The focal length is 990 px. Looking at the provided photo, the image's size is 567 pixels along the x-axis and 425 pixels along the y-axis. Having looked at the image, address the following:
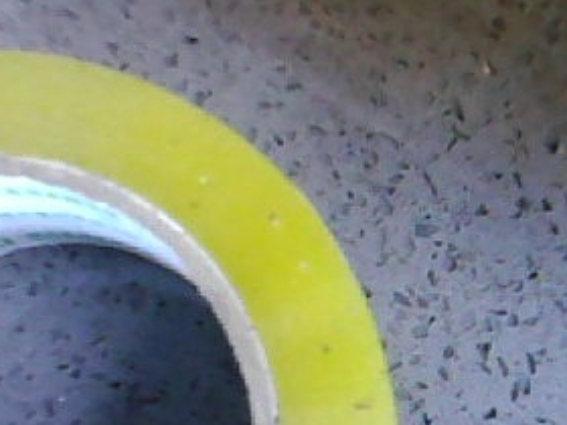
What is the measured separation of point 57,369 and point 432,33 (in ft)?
0.310

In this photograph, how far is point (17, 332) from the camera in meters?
0.185

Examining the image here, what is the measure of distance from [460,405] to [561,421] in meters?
0.018

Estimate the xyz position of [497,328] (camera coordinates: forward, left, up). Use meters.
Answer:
(0.178, -0.039, -0.021)

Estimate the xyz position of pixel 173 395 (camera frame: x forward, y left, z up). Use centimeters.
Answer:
(18.0, 2.0, -3.3)

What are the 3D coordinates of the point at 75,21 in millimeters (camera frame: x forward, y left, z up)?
(199, 40, 37)

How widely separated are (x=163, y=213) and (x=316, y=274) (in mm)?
22

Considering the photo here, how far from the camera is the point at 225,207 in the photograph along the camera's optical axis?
0.132 meters

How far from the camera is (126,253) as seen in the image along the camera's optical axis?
0.187 m

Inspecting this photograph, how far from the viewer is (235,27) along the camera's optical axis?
0.641ft

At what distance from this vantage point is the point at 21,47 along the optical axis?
19.8cm

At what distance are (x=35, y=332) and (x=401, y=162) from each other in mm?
75

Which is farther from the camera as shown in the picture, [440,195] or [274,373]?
[440,195]

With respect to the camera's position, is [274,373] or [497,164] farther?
[497,164]

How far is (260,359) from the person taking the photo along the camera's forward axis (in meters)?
0.128

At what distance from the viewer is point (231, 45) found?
195mm

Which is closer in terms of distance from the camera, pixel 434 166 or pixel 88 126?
pixel 88 126

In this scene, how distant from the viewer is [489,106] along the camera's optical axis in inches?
7.37

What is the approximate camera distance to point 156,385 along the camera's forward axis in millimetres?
180

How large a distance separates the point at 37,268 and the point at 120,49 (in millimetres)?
45

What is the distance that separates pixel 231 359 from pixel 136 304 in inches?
0.81
